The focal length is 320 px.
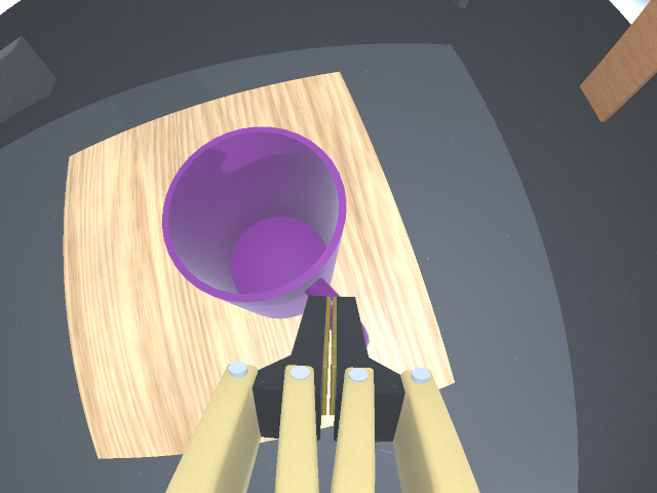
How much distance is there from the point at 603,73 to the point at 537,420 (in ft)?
7.192

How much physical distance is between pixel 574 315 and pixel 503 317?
50.52 inches

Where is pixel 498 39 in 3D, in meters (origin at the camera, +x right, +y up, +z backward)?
(1.067, 1.300, -1.532)

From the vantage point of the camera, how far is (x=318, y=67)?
0.900ft

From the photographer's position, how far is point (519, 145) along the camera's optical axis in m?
1.293

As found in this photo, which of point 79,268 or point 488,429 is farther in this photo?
point 79,268

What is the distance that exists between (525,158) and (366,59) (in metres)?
1.347

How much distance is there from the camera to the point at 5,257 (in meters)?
0.212

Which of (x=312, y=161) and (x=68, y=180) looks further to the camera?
(x=68, y=180)

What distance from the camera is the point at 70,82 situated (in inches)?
53.81

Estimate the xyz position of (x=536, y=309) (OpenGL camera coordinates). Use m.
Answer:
(0.166, -0.050, -0.217)

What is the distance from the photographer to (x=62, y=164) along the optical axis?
0.241 metres

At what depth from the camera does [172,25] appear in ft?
4.865

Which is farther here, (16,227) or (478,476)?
(16,227)

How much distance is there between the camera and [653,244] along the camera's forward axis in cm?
119.0

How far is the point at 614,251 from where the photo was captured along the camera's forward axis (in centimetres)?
116.6

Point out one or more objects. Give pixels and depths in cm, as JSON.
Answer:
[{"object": "mug", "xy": [258, 221], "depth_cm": 22.2}]

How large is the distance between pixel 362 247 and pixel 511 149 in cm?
141.7
